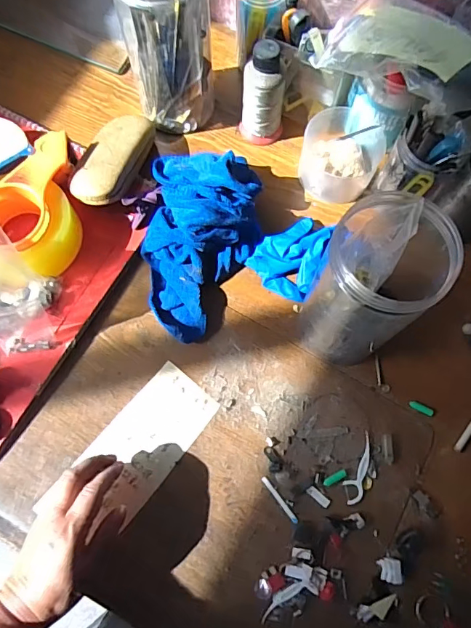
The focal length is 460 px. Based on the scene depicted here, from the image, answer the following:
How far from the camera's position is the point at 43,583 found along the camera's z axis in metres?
0.362

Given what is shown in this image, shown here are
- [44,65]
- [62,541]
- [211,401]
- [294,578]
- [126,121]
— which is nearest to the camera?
[62,541]

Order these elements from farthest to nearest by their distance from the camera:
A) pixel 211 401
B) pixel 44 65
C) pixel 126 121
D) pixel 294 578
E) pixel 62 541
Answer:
1. pixel 44 65
2. pixel 126 121
3. pixel 211 401
4. pixel 294 578
5. pixel 62 541

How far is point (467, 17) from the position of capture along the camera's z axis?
1.654 ft

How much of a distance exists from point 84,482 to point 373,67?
499mm

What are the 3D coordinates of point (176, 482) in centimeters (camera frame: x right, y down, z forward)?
(-5.9, 17.1, 46.3)

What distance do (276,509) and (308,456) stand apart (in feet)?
0.202

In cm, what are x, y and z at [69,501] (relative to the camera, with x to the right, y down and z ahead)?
(-14.2, 16.1, 39.0)

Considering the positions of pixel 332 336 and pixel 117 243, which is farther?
pixel 117 243

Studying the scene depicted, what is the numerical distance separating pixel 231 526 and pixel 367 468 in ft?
0.498

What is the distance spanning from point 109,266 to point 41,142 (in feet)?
0.515

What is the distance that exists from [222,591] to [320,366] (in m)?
0.245

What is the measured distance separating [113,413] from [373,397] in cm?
28.3

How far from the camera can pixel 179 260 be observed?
0.520m

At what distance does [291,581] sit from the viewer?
0.435 meters

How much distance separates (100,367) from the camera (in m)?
0.509

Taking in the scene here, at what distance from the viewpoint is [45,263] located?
0.504 m

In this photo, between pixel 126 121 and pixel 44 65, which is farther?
pixel 44 65

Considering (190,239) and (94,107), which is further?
(94,107)

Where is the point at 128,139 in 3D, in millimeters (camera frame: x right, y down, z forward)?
(-129, -210, 547)

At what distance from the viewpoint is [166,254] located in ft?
1.686

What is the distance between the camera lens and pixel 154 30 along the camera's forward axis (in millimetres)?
489

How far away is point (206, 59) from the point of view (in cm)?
55.1
